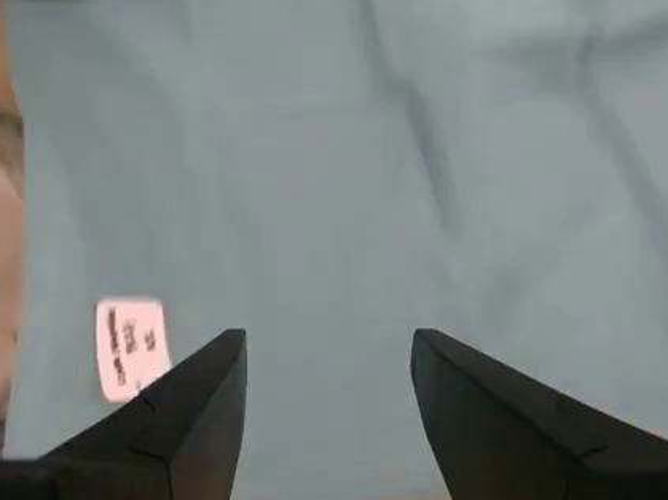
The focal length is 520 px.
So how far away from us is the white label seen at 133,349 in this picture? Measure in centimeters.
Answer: Roughly 25.5 cm.
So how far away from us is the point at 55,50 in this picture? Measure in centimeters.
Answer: Roughly 30.8 cm.
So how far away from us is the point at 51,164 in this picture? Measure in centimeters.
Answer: Roughly 28.7 cm.
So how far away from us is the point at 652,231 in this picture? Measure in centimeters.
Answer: Roughly 27.7 cm.
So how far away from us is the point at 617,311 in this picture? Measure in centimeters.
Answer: Roughly 26.6 cm.
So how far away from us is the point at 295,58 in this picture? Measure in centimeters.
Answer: Roughly 30.5 cm.
